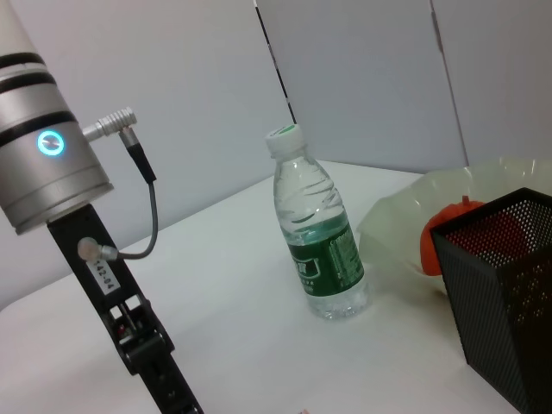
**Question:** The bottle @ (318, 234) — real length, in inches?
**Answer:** 7.0 in.

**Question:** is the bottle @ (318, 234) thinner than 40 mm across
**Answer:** No.

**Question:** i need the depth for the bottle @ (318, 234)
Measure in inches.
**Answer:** 17.4 in.

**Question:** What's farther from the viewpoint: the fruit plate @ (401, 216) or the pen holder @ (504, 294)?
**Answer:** The fruit plate.

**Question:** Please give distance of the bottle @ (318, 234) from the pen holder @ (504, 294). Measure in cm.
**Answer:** 18.7 cm.

